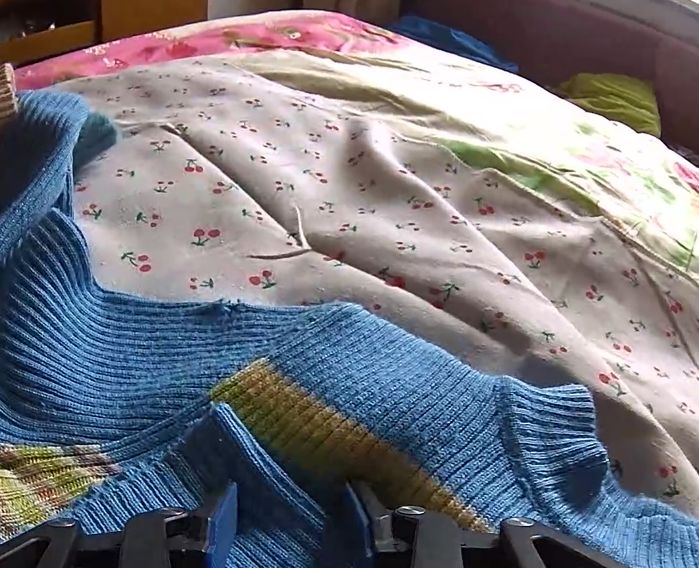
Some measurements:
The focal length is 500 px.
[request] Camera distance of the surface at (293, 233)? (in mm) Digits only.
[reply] 293
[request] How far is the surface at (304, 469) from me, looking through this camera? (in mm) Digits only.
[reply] 146
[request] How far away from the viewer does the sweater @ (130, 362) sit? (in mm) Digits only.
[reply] 186
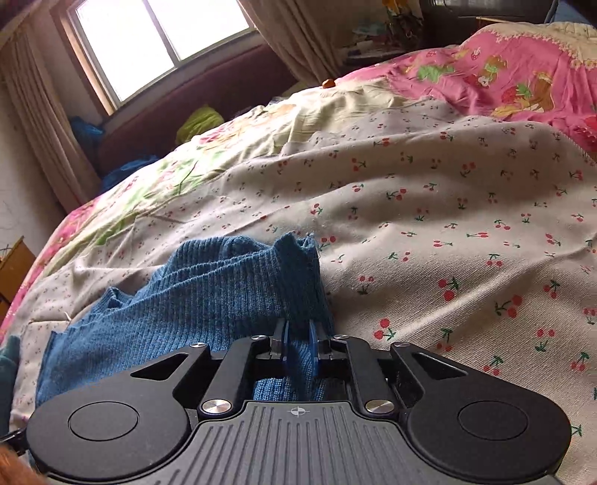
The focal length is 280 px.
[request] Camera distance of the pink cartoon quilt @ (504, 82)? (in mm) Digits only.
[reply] 304
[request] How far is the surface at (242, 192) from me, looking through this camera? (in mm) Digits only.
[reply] 377
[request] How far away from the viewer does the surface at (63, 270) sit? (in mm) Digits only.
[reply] 459
